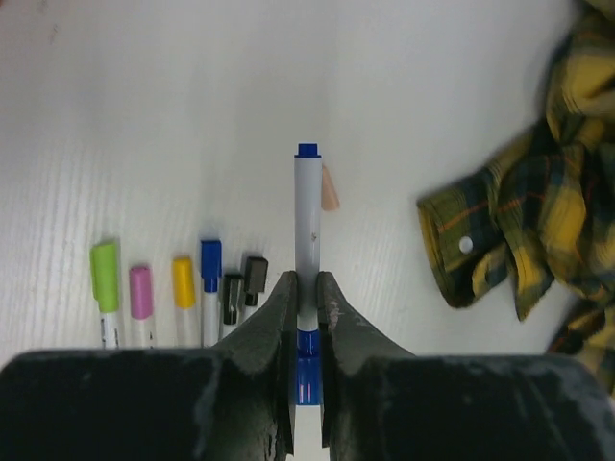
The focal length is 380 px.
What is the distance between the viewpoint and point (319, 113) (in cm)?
25.7

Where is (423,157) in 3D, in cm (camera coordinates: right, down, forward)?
(8.6, -5.6, 29.4)

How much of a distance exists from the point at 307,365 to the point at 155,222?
0.139 metres

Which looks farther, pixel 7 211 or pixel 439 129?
pixel 439 129

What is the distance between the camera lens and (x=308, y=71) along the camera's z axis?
9.84 inches

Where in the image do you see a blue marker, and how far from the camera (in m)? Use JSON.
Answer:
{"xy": [307, 206], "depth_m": 0.134}

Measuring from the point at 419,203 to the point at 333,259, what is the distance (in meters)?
0.083

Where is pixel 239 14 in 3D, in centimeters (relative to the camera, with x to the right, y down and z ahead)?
(-4.5, -13.2, 22.9)

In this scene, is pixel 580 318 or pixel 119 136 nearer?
pixel 119 136

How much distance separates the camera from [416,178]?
0.295 m

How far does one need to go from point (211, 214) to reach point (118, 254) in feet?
0.197

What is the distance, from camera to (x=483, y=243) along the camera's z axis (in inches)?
12.26

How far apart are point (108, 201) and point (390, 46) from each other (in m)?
0.216

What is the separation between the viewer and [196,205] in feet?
0.781

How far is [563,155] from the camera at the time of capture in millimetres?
296

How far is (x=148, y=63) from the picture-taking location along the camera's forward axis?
0.215m

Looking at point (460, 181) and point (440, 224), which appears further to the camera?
point (460, 181)

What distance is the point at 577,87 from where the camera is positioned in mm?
286
